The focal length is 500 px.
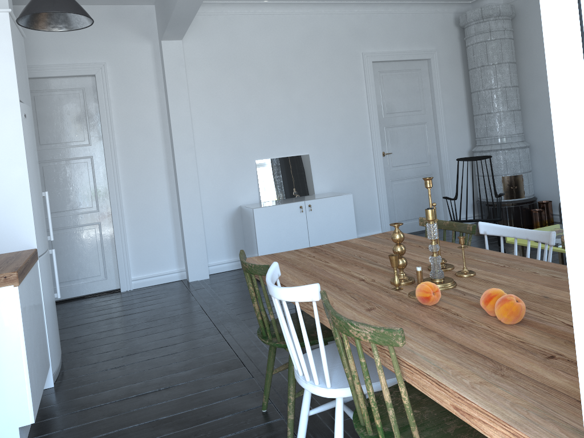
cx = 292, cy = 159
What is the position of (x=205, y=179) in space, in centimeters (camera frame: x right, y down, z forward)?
(-99, 24, 578)

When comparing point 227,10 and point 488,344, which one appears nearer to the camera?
point 488,344

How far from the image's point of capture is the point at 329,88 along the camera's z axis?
637 cm

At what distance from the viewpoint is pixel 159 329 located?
4032 millimetres

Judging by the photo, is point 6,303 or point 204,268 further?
point 204,268

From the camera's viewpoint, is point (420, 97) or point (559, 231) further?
point (559, 231)

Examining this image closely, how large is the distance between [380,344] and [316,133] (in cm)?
503

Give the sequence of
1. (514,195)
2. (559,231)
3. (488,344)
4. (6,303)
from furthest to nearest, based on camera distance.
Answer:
(559,231)
(514,195)
(6,303)
(488,344)

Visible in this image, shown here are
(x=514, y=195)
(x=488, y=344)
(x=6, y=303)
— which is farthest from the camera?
(x=514, y=195)

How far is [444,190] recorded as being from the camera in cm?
693

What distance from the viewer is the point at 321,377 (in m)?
1.90

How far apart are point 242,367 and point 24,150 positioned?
1.91 m

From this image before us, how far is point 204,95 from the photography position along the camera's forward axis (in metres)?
5.80

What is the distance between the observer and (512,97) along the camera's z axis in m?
6.59

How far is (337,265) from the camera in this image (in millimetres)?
2498

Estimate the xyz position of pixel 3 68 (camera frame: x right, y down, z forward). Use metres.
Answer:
(-1.78, -0.56, 3.09)

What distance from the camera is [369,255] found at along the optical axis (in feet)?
8.70

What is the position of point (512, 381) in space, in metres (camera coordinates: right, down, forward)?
(0.51, 0.52, 1.16)

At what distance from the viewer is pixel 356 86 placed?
650 centimetres

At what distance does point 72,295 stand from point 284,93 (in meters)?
3.28

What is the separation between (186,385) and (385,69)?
16.1 feet

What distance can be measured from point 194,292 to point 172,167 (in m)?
1.44

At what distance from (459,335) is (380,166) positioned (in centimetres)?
517
